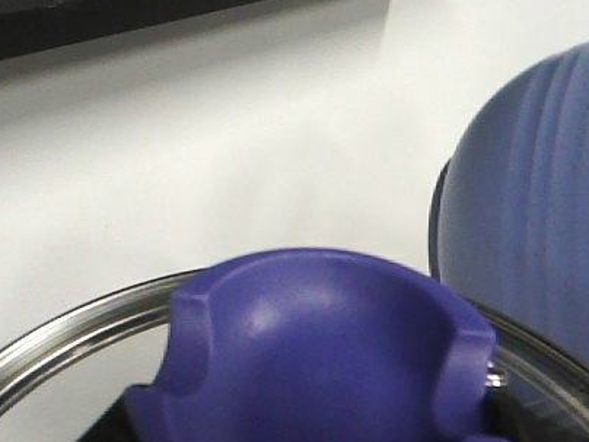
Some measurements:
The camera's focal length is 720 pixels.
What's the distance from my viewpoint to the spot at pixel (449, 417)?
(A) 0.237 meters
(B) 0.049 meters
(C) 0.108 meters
(C)
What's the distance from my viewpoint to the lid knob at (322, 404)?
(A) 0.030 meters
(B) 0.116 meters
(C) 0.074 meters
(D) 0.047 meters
(B)
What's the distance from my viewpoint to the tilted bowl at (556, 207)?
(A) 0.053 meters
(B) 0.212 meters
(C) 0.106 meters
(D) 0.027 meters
(B)
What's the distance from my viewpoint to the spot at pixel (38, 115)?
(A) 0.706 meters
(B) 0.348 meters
(B)
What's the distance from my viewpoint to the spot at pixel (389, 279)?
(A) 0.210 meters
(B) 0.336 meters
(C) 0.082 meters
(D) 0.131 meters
(D)
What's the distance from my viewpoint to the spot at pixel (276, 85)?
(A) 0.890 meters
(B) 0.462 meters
(B)
